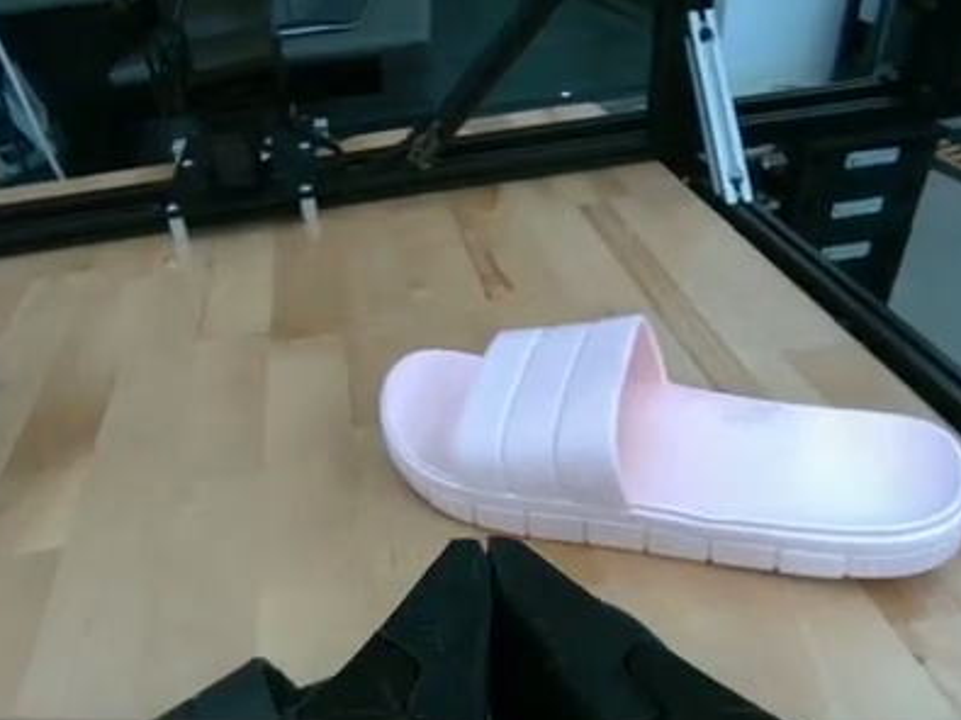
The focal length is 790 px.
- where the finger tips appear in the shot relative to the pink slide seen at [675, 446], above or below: below
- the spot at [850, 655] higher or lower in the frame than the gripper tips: lower
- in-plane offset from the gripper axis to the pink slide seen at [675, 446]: right: 4.0 in / down: 2.4 in
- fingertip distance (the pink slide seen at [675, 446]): 9.9 in
